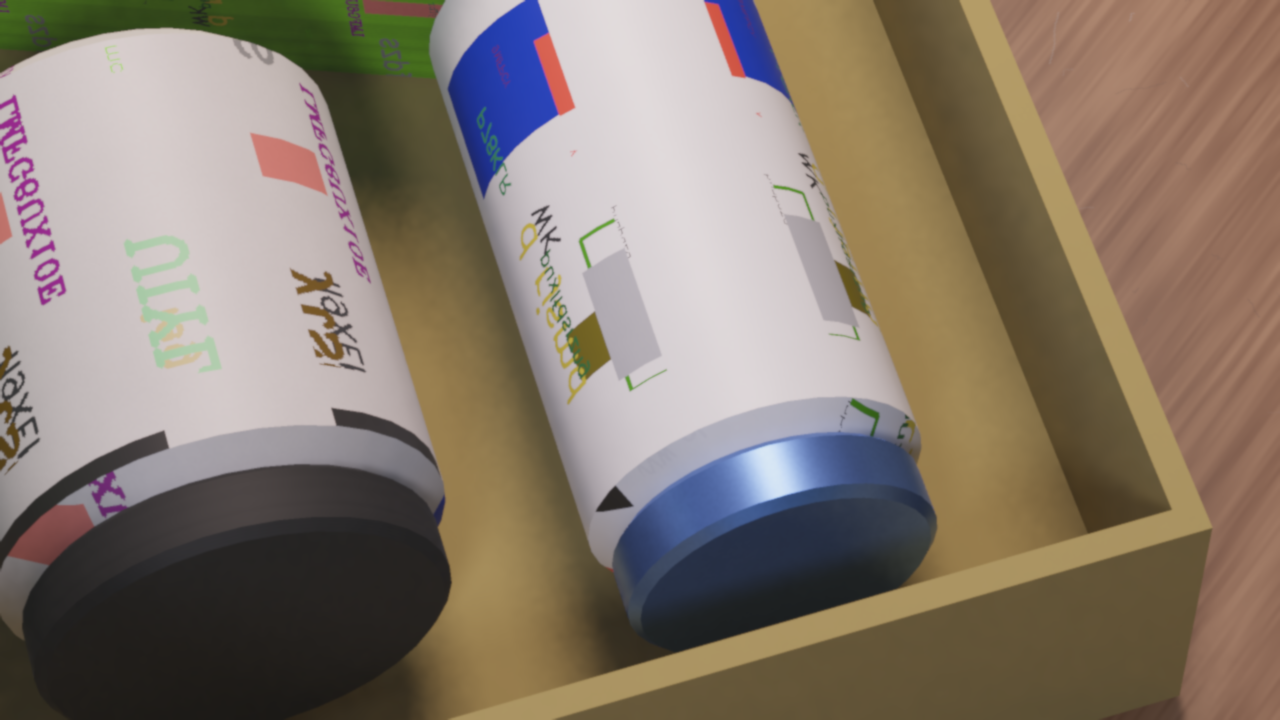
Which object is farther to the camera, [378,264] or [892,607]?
[378,264]

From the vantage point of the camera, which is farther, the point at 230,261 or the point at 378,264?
the point at 378,264

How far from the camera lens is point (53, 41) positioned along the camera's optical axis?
847 mm

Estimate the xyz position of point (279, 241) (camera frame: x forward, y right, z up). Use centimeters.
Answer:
(73.0, -7.0, 2.3)

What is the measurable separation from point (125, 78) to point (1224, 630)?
249mm

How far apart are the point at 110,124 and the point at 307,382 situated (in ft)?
0.223

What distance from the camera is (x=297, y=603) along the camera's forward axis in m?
0.722

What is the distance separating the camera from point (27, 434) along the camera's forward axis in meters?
0.714

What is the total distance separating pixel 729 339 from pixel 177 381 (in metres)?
0.106

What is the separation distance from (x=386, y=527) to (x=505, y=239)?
0.276 feet

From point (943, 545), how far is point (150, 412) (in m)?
0.175

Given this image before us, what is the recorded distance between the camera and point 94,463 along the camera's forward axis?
702 millimetres

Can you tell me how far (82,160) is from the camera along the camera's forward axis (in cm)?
73.1

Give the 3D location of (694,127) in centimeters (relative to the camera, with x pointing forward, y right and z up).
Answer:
(75.4, 1.1, 4.6)

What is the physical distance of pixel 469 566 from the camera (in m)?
0.784

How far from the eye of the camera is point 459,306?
815mm

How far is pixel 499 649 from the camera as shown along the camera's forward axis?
2.540 ft

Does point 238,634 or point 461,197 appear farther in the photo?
point 461,197

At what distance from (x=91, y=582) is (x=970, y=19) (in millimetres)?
209

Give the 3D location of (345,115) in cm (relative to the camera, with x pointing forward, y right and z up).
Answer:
(84.0, -6.6, 5.4)

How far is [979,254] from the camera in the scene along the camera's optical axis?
81.1 centimetres
